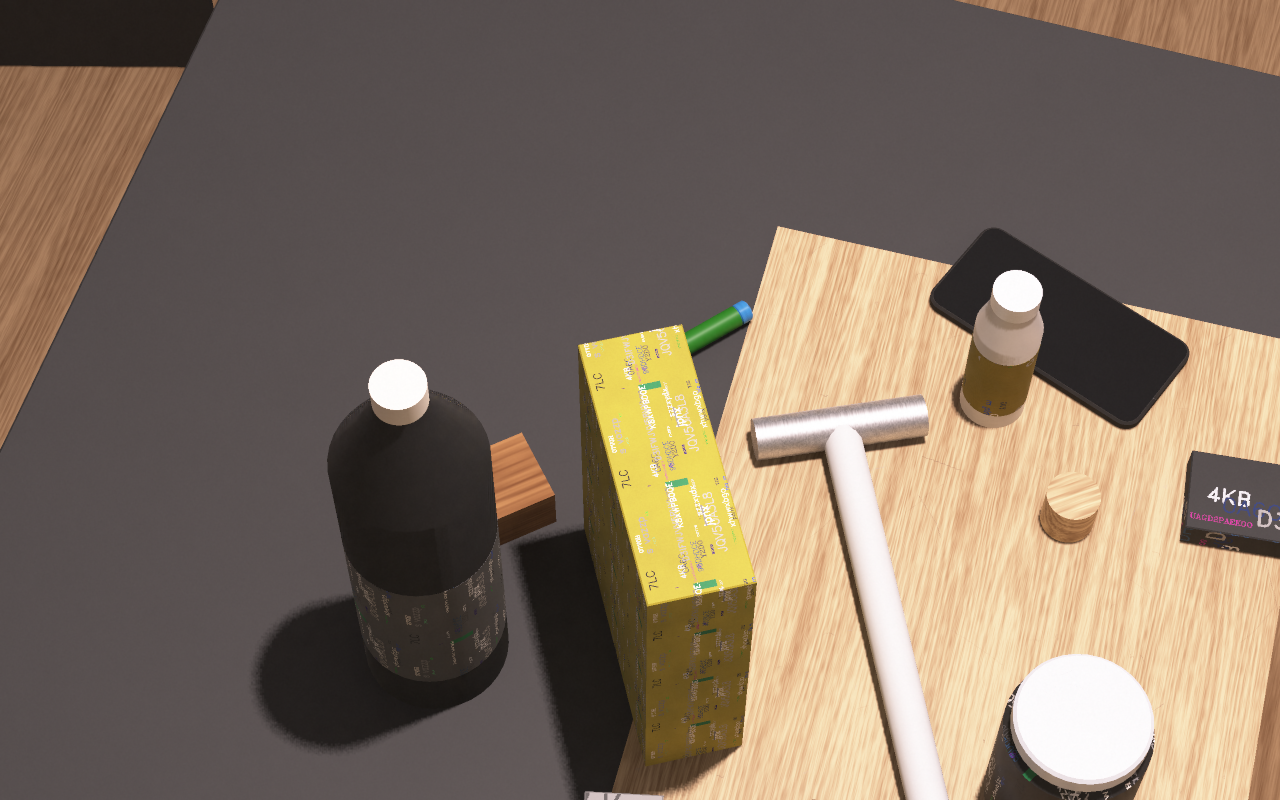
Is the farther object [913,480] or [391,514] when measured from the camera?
[913,480]

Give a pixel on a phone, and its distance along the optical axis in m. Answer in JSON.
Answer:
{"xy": [1078, 329], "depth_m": 1.715}

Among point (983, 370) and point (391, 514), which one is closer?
point (391, 514)

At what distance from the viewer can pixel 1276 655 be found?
8.154 feet

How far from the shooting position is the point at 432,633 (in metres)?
1.499

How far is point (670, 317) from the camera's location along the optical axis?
1.731 m

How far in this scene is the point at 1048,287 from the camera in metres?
1.732

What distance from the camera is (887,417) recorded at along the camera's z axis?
166.2 cm

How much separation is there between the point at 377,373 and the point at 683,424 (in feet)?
0.599

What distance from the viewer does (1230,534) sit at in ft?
5.339

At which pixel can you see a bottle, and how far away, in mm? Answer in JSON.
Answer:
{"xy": [421, 539], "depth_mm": 1398}

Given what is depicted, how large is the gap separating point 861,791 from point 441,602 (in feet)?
0.939

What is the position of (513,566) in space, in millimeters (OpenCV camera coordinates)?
(-79, 104, 1639)

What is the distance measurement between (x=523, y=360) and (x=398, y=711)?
0.257 metres

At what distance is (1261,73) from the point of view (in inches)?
72.17

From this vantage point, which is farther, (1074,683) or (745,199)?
(745,199)

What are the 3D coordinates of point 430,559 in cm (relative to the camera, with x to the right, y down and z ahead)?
(-11.3, 8.6, 142.1)

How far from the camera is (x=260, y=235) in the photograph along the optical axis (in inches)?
69.40

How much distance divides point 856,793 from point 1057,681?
159 mm
